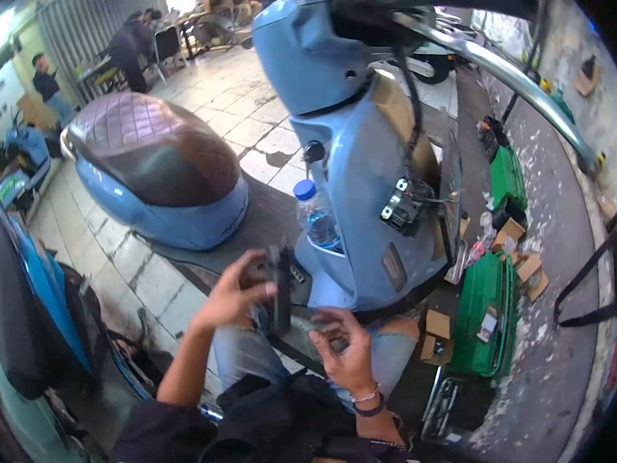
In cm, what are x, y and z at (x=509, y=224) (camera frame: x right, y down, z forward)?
(126.7, -3.8, 108.8)

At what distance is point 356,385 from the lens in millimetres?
301

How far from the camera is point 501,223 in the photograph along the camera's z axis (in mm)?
1130

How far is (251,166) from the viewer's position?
4.893 ft

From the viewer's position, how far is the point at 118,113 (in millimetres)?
514

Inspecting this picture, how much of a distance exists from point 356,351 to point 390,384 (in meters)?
0.28

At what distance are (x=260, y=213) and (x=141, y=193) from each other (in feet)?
1.46

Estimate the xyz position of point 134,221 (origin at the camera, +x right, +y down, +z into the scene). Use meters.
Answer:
(-0.560, -0.033, 0.618)

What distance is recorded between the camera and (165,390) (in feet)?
0.99

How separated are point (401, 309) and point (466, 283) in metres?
0.38

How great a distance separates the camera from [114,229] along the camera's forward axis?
4.142 ft

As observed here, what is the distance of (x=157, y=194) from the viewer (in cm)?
55.2

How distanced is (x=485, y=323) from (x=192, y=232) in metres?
1.19

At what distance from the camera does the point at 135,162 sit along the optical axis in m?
0.49

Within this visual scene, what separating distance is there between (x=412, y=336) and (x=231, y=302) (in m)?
0.41

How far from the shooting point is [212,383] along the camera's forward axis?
82.0 centimetres

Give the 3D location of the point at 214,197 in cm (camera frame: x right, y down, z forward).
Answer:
(-25.8, -9.4, 61.6)
